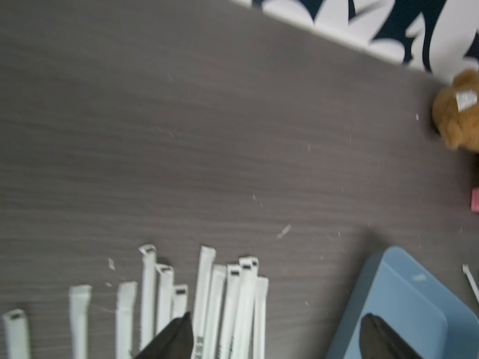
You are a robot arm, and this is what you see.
**From the wrist camera view, is the blue-grey storage box seen at column 398, row 292 on the gripper's left side?**
No

**How far should I advance the hand so its fingertips are level with the blue-grey storage box seen at column 398, row 292 in mm? Just the number.**
175

